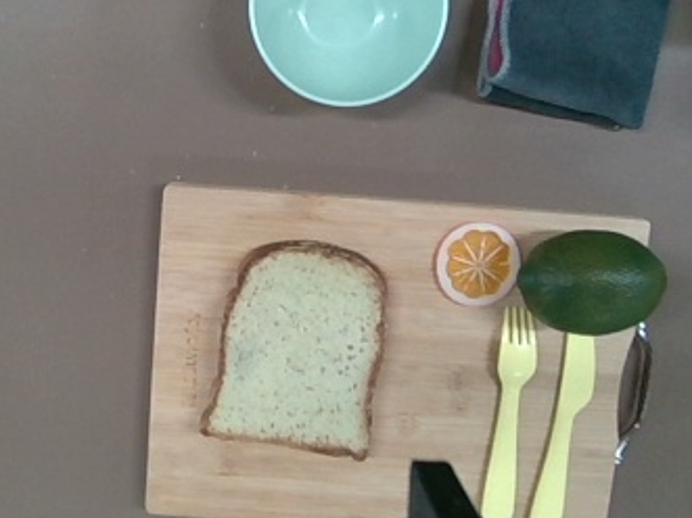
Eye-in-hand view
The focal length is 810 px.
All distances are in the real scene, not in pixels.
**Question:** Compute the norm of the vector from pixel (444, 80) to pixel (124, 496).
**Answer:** 0.374m

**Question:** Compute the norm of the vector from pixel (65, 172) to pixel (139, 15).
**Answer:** 0.118m

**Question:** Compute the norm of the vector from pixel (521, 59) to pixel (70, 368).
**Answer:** 0.370m

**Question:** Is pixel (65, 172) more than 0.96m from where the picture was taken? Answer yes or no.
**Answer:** No

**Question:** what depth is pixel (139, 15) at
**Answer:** 0.516m

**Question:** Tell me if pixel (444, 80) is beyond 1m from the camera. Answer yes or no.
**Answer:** No

